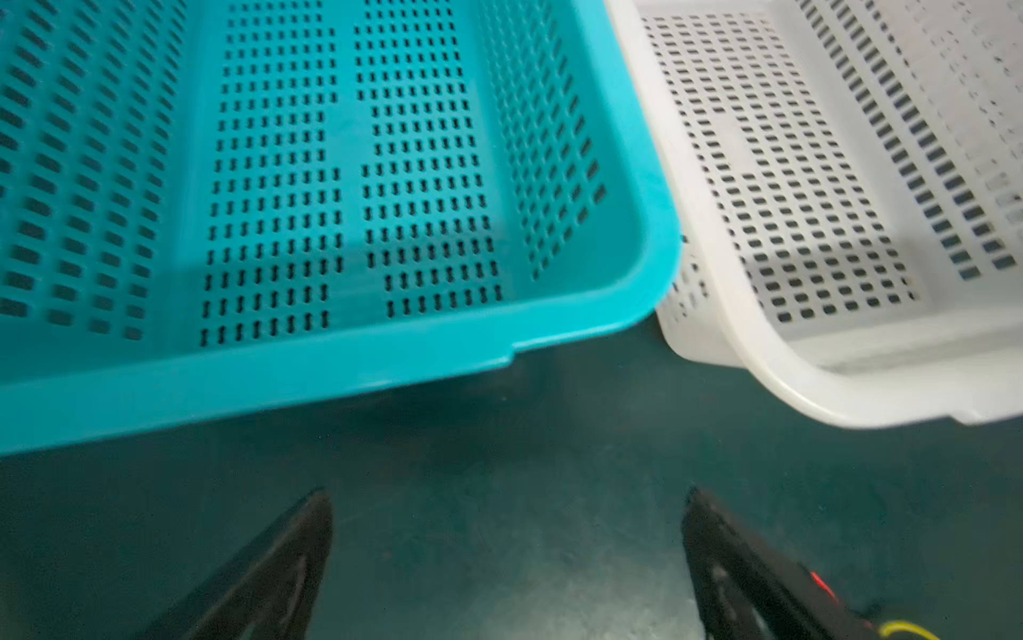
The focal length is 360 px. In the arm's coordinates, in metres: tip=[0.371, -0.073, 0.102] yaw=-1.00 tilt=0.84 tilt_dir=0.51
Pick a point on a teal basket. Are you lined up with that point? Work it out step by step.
Teal basket: pixel (332, 382)
Spot straight below the gripper: (489, 486)
Gap right in the picture ≈ -0.045 m
Gap up in the picture ≈ 0.030 m
Picture right, in the arm's axes = (cos(yaw), sin(yaw)) = (cos(-1.00), sin(-1.00)) = (0.540, -0.841)
Picture up, in the arm's axes = (-sin(yaw), cos(yaw)) = (0.841, 0.540)
Move = gap right · picture right + gap up · picture up = -0.045 · (0.540, -0.841) + 0.030 · (0.841, 0.540) = (0.001, 0.054) m
Target = tip + move = (0.371, -0.073) + (0.001, 0.054) = (0.372, -0.019) m
Distance to move = √(0.001² + 0.054²) = 0.054 m
Lined up (within 0.02 m)? 0.054 ≥ 0.02, so no
